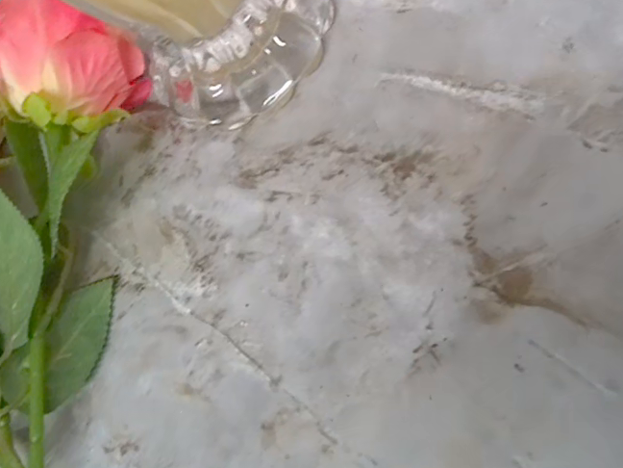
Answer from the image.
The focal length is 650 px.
> How far is the surface at <10, 118> from me, looking through this camera?
0.293 m
> Estimate depth: the surface at <133, 418>.
0.268 m
> I want to know how far the surface at <363, 436> is from the camera.
0.222 m
